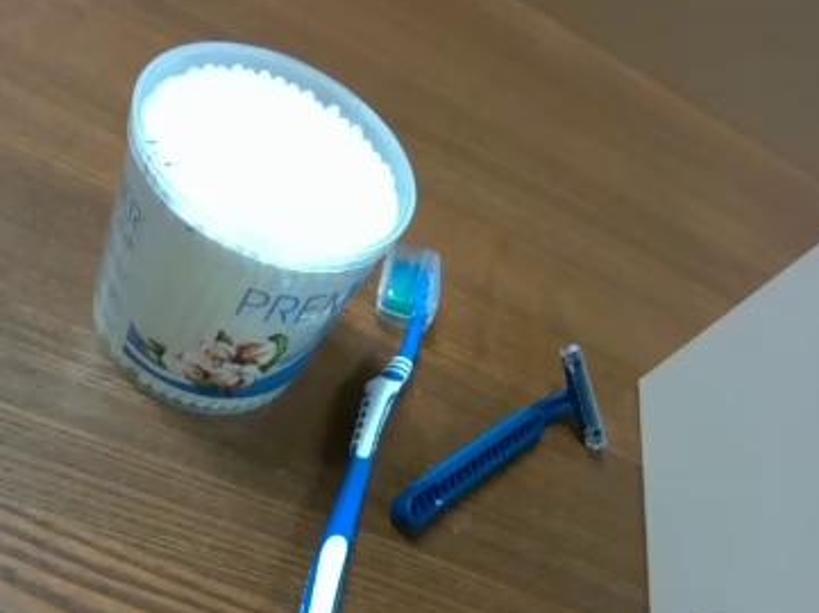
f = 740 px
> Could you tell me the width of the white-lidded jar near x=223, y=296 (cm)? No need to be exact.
7 centimeters
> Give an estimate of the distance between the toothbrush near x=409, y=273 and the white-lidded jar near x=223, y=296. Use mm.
131 millimeters
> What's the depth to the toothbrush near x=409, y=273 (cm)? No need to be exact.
31 centimeters
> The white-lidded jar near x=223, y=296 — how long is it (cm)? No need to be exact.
11 centimeters
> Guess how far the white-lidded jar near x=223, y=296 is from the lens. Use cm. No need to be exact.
19 centimeters
